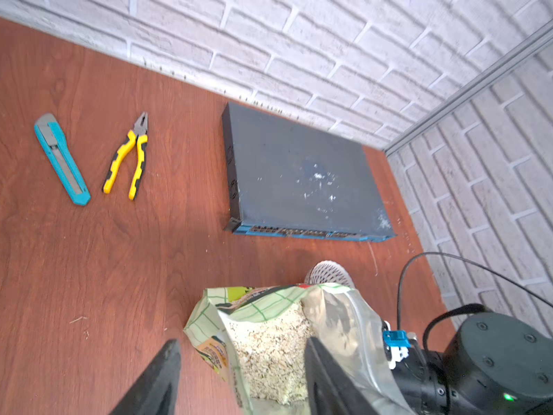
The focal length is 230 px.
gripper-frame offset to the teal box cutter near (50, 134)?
303 mm left, 28 mm up, 315 mm forward

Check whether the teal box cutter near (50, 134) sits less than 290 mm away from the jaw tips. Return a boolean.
False

